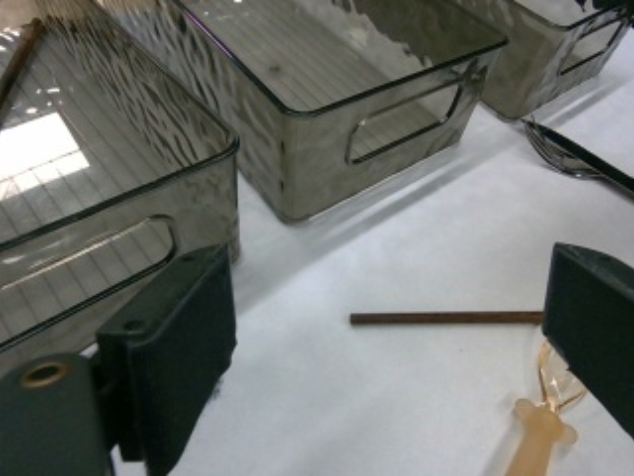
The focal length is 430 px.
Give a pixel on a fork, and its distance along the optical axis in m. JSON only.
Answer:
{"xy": [581, 157], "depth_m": 0.288}

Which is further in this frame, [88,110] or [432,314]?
[88,110]

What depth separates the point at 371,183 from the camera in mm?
257

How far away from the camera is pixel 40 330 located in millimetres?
164

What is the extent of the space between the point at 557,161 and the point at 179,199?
261 millimetres

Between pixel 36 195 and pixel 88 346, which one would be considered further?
pixel 36 195

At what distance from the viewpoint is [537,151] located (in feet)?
0.969

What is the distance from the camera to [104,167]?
25.2 cm

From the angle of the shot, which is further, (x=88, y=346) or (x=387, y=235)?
(x=387, y=235)

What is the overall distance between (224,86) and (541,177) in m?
0.214

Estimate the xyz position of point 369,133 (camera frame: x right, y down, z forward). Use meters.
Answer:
(0.036, -0.070, 0.289)

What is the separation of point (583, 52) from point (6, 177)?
39.1 centimetres

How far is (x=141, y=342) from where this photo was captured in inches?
2.55

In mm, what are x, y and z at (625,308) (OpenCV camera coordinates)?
(54, 12, 70)

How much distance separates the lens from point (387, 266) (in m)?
0.230

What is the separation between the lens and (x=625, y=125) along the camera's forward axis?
1.083 feet

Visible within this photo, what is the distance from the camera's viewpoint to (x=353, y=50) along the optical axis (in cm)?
35.0

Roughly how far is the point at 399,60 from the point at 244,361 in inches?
9.53
